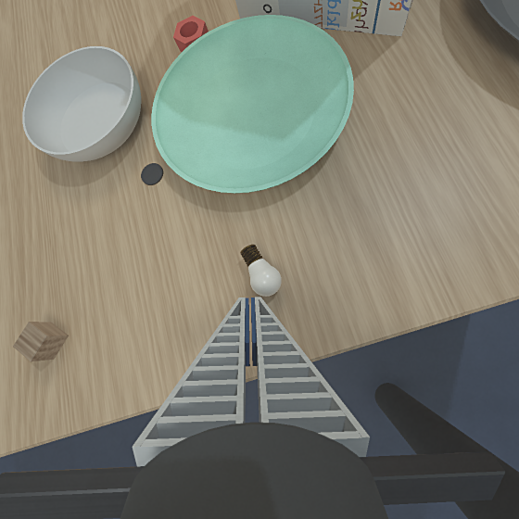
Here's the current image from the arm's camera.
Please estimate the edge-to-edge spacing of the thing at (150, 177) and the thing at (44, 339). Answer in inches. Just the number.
5.0
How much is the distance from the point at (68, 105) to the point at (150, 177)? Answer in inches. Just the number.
4.7
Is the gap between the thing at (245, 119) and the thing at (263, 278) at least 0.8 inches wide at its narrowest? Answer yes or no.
Yes
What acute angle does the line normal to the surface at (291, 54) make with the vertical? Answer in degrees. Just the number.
22
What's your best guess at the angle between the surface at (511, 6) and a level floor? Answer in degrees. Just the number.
1
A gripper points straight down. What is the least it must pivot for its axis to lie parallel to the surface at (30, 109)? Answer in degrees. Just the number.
6
